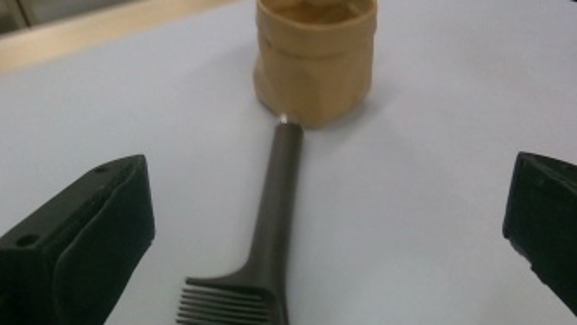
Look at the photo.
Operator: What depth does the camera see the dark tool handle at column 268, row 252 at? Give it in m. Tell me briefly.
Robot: The dark tool handle at column 268, row 252 appears at a camera distance of 0.176 m.
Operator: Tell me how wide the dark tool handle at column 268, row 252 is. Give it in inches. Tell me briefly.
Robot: The breadth of the dark tool handle at column 268, row 252 is about 0.7 in.
